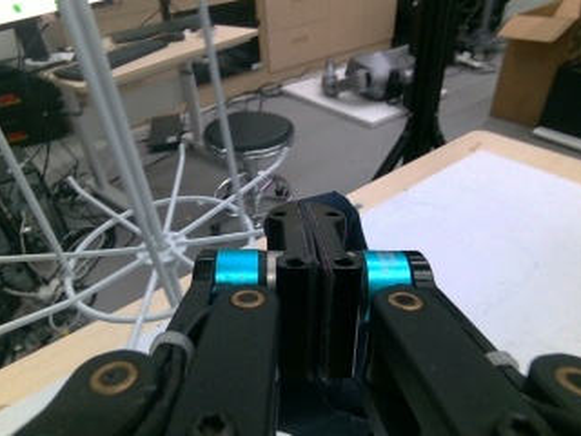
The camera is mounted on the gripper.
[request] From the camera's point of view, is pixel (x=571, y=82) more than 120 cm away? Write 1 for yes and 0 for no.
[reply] 1
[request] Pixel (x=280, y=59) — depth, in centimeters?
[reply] ~298.8 cm
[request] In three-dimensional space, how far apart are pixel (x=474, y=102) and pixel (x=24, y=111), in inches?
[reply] ~110.8 in
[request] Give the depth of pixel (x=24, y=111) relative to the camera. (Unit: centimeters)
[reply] ~225.6 cm
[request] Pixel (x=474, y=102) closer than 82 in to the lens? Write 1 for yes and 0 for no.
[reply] 0
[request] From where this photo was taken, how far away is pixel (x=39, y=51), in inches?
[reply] ~55.2 in
